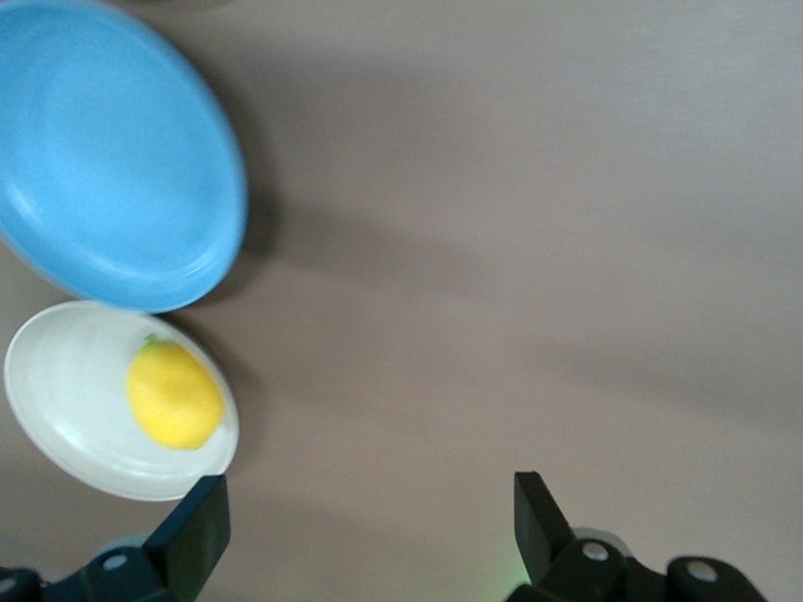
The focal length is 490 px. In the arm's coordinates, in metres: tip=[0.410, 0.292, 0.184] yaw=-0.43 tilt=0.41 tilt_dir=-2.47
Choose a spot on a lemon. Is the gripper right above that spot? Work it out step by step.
Lemon: pixel (173, 395)
Spot straight below the gripper: (437, 267)
Error right in the picture ≈ -0.191 m
Error up in the picture ≈ -0.099 m
Picture right, in the arm's axes = (cos(yaw), sin(yaw)) = (cos(-0.43), sin(-0.43)) = (0.909, -0.417)
Picture up, in the arm's axes = (-sin(yaw), cos(yaw)) = (0.417, 0.909)
Move = error right × picture right + error up × picture up = -0.191 × (0.909, -0.417) + (-0.099) × (0.417, 0.909) = (-0.215, -0.010) m
Goal = tip + move = (0.410, 0.292) + (-0.215, -0.010) = (0.195, 0.282) m
Length of the move = √((-0.215)² + (-0.010)²) = 0.215 m
Lined up (within 0.02 m)? 0.215 ≥ 0.02, so no
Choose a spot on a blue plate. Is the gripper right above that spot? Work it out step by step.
Blue plate: pixel (123, 176)
Spot straight below the gripper: (437, 267)
Error right in the picture ≈ -0.214 m
Error up in the picture ≈ 0.056 m
Picture right, in the arm's axes = (cos(yaw), sin(yaw)) = (cos(-0.43), sin(-0.43)) = (0.909, -0.417)
Picture up, in the arm's axes = (-sin(yaw), cos(yaw)) = (0.417, 0.909)
Move = error right × picture right + error up × picture up = -0.214 × (0.909, -0.417) + 0.056 × (0.417, 0.909) = (-0.171, 0.140) m
Goal = tip + move = (0.410, 0.292) + (-0.171, 0.140) = (0.239, 0.432) m
Length of the move = √((-0.171)² + 0.140²) = 0.221 m
Lined up (within 0.02 m)? 0.221 ≥ 0.02, so no
